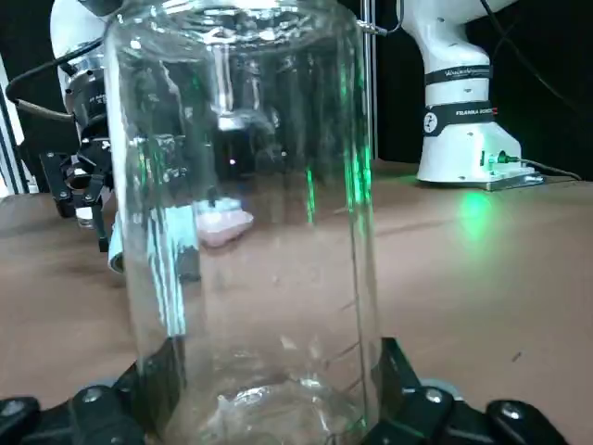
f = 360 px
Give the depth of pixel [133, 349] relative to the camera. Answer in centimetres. About 22.1 centimetres
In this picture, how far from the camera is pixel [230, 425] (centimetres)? About 10.8 centimetres
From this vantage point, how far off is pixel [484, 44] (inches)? About 25.4 inches
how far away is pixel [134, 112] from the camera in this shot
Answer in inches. About 3.8 inches
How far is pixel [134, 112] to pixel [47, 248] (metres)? About 0.464 metres
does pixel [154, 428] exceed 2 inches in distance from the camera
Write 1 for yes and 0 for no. 1
